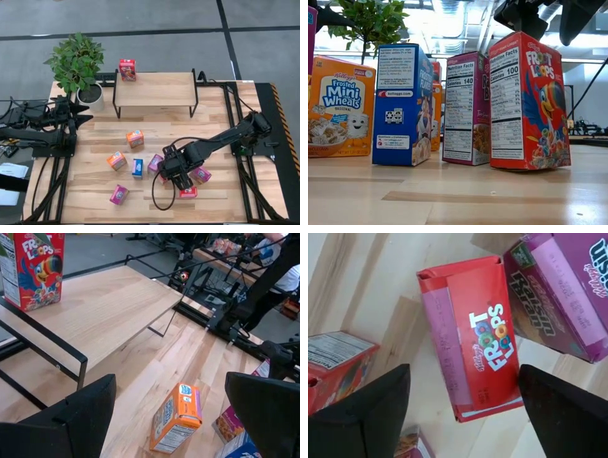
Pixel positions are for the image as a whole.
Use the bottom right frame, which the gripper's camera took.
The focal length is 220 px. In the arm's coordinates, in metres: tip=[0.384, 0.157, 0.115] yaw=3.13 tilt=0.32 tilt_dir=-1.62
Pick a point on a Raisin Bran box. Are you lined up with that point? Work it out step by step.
Raisin Bran box: at (583, 281)
Where the gripper would land: (466, 373)
Gap right in the picture: about 0.051 m
Gap up in the picture: about 0.044 m
Picture right, in the arm's axes = (cos(yaw), sin(yaw)) = (cos(3.13), sin(3.13)) = (-1.000, 0.012)
Picture up, in the arm's axes = (-sin(yaw), cos(yaw)) = (-0.012, -1.000)
Move = gap right * picture right + gap up * picture up = 0.051 * (-1.000, 0.012) + 0.044 * (-0.012, -1.000) = (-0.052, -0.043) m
New position = tip + move = (0.384, 0.157) + (-0.052, -0.043) = (0.332, 0.114) m
Length of the move = sqrt((-0.052)^2 + (-0.043)^2) = 0.067 m
Lined up (within 0.02 m)? 0.067 >= 0.02, so no
